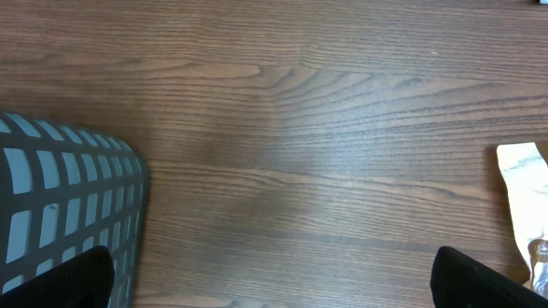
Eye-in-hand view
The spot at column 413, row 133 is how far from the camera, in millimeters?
352 millimeters
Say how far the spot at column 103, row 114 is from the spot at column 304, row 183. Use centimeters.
26 centimeters
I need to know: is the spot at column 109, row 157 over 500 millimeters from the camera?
nope
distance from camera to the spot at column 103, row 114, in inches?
15 inches
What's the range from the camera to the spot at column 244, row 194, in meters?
0.36 meters
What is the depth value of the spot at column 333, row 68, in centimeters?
36 centimeters
